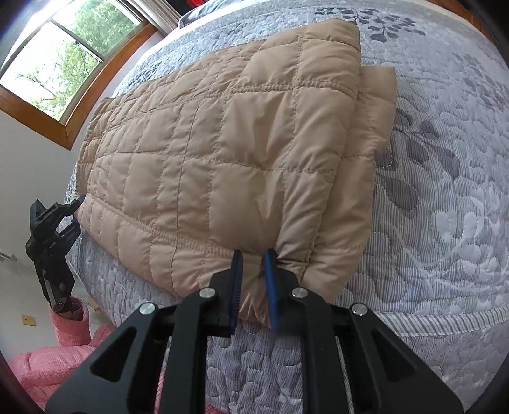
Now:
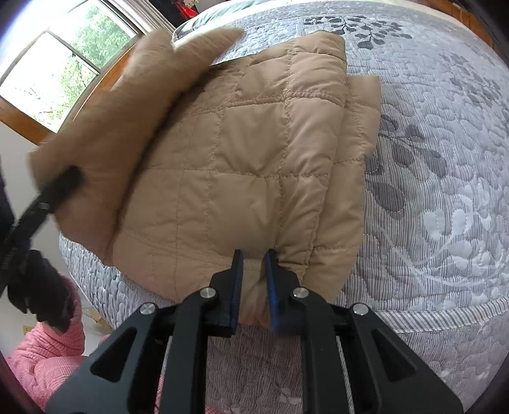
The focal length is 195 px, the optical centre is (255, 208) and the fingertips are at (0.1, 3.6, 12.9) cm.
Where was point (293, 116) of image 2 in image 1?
[300, 107]
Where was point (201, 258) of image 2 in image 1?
[201, 248]
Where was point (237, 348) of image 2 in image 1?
[237, 346]
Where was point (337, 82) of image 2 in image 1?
[349, 72]
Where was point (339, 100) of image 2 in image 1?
[350, 91]
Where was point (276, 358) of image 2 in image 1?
[277, 357]
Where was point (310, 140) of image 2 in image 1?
[317, 134]
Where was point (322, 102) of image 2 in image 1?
[332, 92]
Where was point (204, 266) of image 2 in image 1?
[204, 256]
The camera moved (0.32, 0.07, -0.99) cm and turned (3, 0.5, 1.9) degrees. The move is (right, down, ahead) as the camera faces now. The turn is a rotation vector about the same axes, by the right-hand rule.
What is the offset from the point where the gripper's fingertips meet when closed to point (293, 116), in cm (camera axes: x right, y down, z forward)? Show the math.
Same point in image 1: (300, 107)
Lens distortion: too large to triangulate
Depth ≈ 11.7 cm
Right of the camera ≈ 2.5 cm
Down from the camera ≈ -6.0 cm
From the fingertips = (right, down, depth) - fingertips = (2.5, -6.0, 11.7) - (0.1, 3.6, 12.9) = (2.4, -9.6, -1.2) cm
Would the fingertips close on that exact spot? no
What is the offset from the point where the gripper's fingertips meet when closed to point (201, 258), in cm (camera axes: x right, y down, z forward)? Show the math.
Same point in image 1: (201, 248)
Lens distortion: small
Corrected for the turn = (201, 248) rotated by (-3, -0.5, -1.9) degrees = (200, 261)
Shift in y = 261 - 258 = 3 px, too small to triangulate
Depth ≈ 13.4 cm
Right of the camera ≈ -3.9 cm
Down from the camera ≈ 3.6 cm
From the fingertips = (right, down, depth) - fingertips = (-3.9, 3.6, 13.4) - (0.1, 3.6, 12.9) = (-4.0, 0.0, 0.5) cm
Would the fingertips close on that exact spot? maybe
